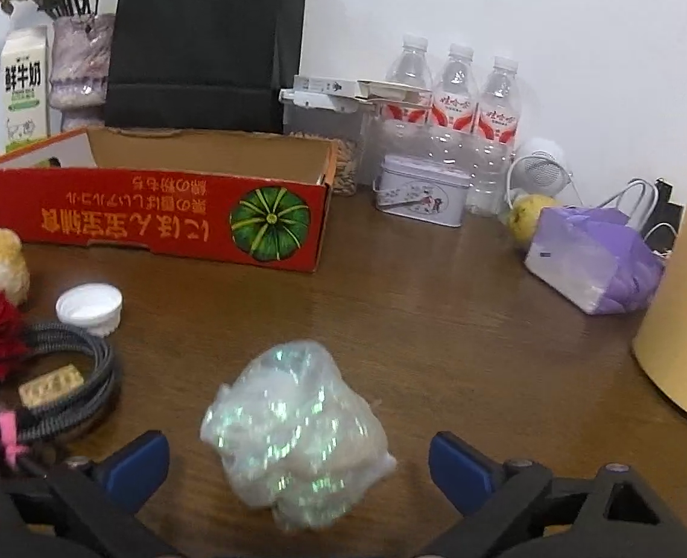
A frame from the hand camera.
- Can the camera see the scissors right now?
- No.
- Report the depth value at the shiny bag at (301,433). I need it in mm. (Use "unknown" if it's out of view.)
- 127 mm.
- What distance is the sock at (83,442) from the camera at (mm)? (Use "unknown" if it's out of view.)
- unknown
